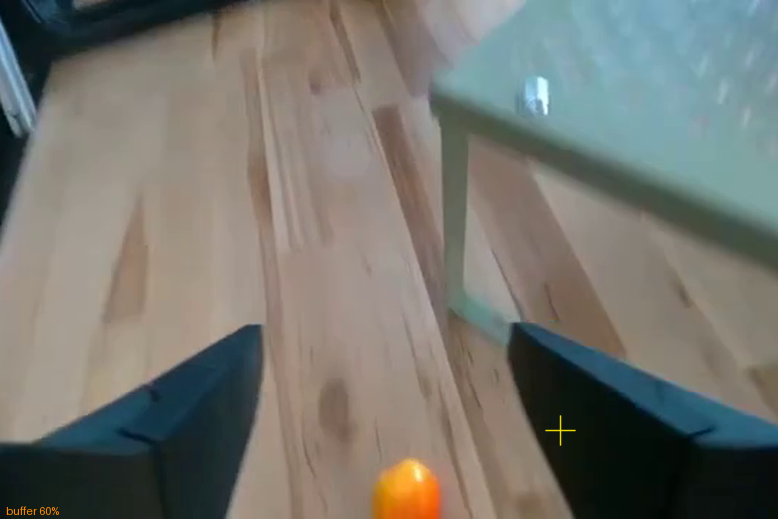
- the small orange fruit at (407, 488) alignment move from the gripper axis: right by 13 millimeters, down by 106 millimeters
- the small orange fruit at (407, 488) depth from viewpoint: 200 millimeters
